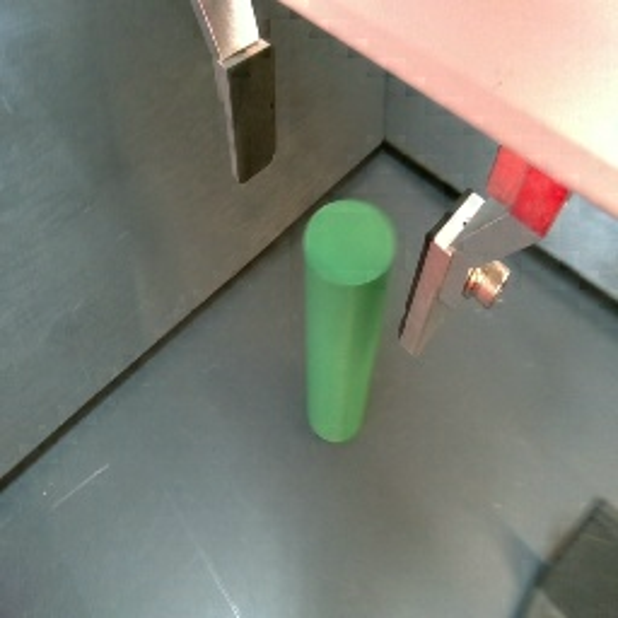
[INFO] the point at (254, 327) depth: 0.243 m.
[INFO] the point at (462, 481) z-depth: 0.196 m.
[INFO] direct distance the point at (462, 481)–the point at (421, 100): 0.219 m.
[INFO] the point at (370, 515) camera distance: 0.189 m.
